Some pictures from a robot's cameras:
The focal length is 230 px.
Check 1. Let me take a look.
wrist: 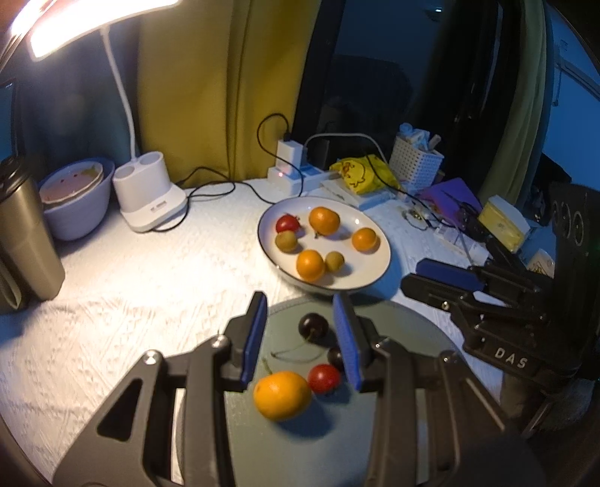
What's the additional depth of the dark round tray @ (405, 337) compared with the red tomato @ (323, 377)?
Approximately 2.5 in.
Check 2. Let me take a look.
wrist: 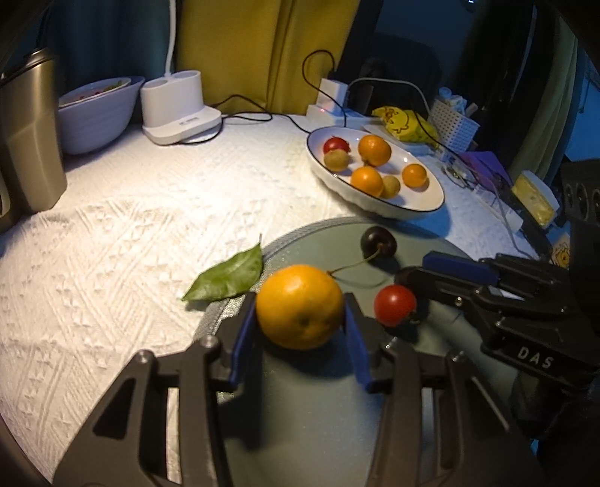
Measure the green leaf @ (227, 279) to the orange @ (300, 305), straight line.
Roughly 2.4 in in a straight line.
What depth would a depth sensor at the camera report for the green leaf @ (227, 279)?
The camera is 5.4 in from the green leaf @ (227, 279).
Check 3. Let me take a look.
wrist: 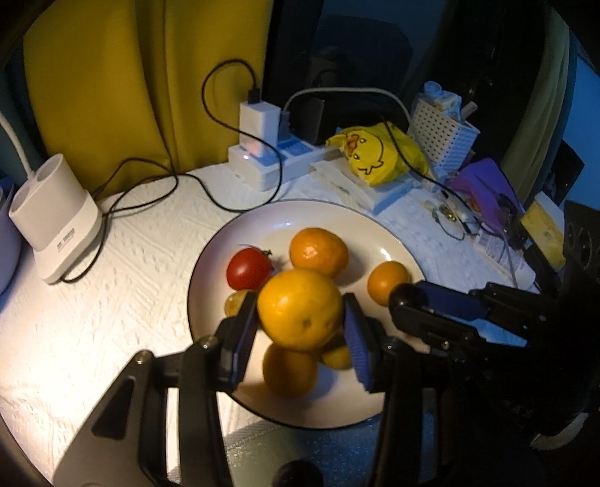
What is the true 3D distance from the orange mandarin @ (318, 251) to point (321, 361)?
Approximately 2.8 in.
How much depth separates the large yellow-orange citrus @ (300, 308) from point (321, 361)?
My estimate is 1.3 in.
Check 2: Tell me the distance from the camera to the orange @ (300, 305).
Close to 3.7 in.
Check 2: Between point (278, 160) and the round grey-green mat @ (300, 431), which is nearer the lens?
It looks like the round grey-green mat @ (300, 431) is nearer.
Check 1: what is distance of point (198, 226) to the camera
Close to 12.1 in.
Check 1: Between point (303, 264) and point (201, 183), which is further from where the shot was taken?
Point (201, 183) is further away.
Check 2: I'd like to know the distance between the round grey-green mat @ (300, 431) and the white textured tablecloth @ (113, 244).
About 6.9 in apart.
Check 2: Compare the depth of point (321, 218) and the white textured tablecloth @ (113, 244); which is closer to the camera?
Pretty sure it's the white textured tablecloth @ (113, 244).
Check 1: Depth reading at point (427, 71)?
Somewhere near 21.6 in.
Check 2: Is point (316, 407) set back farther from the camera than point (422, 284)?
No
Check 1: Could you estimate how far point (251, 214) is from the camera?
It's roughly 13.8 in from the lens.
